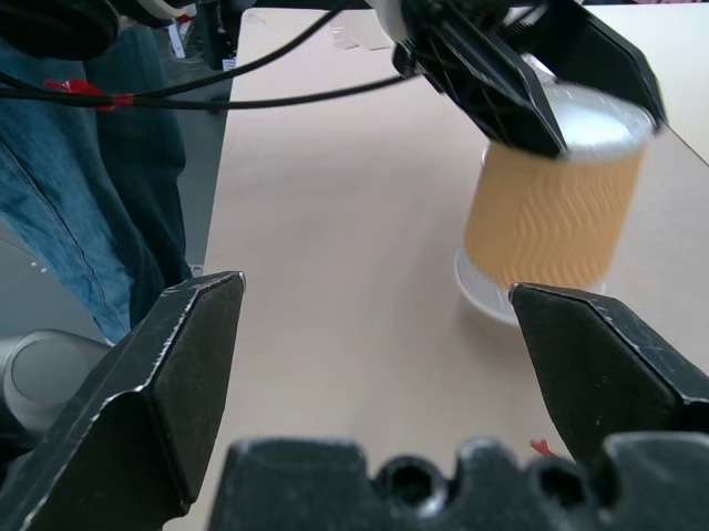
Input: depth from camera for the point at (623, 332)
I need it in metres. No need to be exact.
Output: Looks like 0.07 meters.
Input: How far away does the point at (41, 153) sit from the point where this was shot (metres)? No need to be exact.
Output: Estimated at 0.58 meters.
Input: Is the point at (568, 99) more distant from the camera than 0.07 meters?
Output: Yes.
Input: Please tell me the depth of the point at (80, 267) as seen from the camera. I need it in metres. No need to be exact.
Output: I'd estimate 0.78 meters.
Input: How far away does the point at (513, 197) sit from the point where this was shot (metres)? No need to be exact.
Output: About 0.17 meters.
